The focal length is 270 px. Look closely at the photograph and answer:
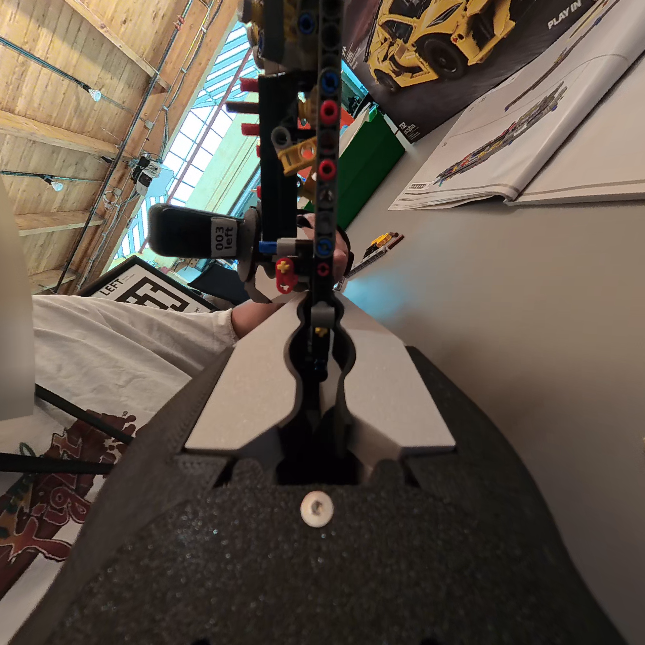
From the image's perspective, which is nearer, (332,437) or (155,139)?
(332,437)

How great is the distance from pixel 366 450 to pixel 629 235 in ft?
0.55

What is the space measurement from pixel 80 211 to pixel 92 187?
0.43 metres

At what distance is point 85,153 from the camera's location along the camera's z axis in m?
3.80

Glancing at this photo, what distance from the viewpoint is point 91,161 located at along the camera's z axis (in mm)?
3946

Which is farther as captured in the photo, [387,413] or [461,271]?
[461,271]

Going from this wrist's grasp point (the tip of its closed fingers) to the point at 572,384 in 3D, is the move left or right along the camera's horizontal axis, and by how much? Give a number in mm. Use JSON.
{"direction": "right", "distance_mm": 108}

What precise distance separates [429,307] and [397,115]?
0.48 meters

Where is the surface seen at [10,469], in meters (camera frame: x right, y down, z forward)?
(-0.238, 0.112, 0.206)

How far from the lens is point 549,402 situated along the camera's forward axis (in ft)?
0.39

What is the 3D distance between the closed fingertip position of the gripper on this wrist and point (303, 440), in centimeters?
13.2

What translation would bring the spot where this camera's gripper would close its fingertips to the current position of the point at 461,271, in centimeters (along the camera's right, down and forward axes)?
(11.2, -2.6, 6.3)

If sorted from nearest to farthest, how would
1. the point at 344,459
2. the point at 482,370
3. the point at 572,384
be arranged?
the point at 572,384
the point at 482,370
the point at 344,459

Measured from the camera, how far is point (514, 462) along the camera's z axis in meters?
0.06

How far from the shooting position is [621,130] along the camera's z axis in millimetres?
161

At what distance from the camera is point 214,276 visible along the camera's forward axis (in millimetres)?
1612

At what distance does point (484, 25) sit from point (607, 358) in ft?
1.38

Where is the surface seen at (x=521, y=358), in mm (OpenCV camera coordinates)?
(102, 18, 139)

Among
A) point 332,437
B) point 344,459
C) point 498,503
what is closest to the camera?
point 498,503

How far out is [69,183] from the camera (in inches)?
151.42

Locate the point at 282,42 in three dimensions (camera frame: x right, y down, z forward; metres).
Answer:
(-0.014, -0.098, 0.094)

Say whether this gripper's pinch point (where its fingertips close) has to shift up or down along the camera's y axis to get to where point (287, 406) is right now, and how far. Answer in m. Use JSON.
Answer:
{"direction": "down", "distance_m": 0.038}

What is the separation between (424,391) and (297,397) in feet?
0.12

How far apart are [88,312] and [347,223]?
1.617 ft

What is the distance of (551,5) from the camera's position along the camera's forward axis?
27.0cm

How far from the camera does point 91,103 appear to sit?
3414mm

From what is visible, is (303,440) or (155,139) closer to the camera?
(303,440)
